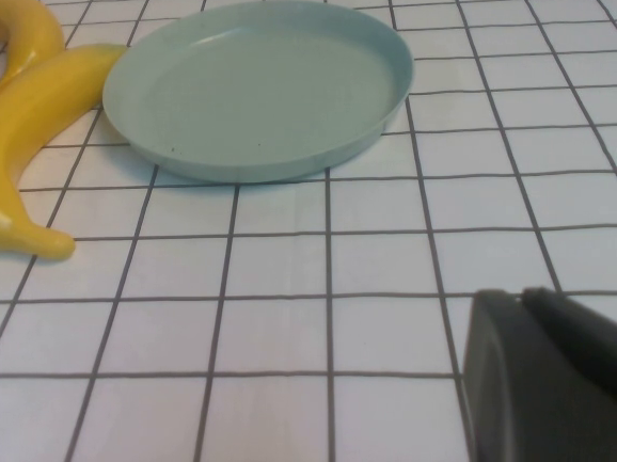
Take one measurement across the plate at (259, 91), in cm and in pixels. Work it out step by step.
Physical size ≈ 17.9 cm
Edge pixels: (104, 91), (408, 91)
Size in the image = 408 - 104 = 304 px
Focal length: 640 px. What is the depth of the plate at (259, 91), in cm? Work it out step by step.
Distance = focal length * physical size / size in the image = 640 * 17.9 / 304 = 37.7 cm
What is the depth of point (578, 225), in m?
0.31
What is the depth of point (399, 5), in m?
0.48
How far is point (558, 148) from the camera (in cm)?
35.0
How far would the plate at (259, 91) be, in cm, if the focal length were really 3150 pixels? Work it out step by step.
Distance = focal length * physical size / size in the image = 3150 * 17.9 / 304 = 185.5 cm
